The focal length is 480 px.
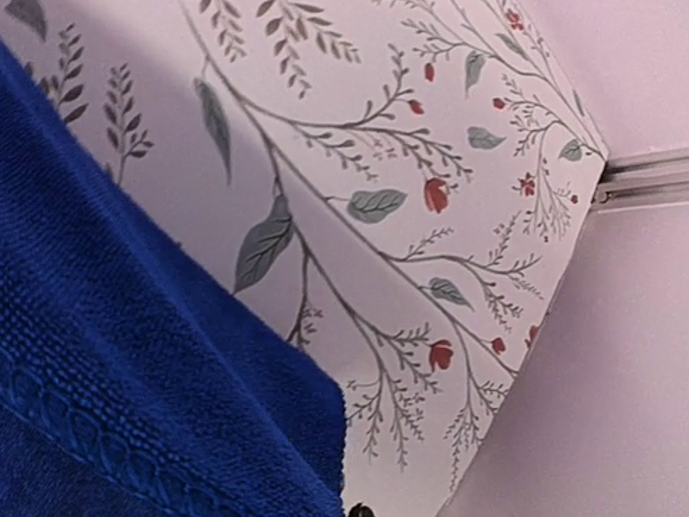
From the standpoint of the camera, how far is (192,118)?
15.9cm

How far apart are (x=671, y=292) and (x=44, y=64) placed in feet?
1.16

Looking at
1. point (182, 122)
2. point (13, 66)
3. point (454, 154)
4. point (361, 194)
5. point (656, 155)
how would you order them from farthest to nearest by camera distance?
1. point (656, 155)
2. point (454, 154)
3. point (361, 194)
4. point (182, 122)
5. point (13, 66)

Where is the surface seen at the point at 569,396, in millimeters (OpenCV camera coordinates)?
(140, 84, 264)

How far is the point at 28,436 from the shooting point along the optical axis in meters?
0.12

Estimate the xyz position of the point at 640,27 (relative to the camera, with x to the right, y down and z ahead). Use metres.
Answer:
(0.198, -0.157, 0.251)

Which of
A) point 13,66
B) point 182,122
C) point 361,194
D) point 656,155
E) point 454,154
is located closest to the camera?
point 13,66

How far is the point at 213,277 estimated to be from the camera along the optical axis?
0.16 meters

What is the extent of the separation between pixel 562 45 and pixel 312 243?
0.819 ft

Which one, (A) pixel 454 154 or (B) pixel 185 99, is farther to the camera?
(A) pixel 454 154

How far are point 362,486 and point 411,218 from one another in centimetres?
12.0

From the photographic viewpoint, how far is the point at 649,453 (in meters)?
0.20

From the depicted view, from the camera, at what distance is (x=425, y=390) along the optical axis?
0.687 feet

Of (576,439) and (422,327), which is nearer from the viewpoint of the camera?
(422,327)

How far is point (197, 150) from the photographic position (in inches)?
6.29

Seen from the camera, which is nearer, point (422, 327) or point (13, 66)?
point (13, 66)

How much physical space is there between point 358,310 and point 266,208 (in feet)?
0.18

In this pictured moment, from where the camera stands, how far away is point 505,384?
239 mm

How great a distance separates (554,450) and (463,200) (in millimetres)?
154

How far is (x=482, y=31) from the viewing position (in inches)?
9.71

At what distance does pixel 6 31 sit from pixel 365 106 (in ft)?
0.48

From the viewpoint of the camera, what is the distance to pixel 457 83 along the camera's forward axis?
0.23m

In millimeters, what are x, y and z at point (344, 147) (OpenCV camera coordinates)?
(0, -46, 192)
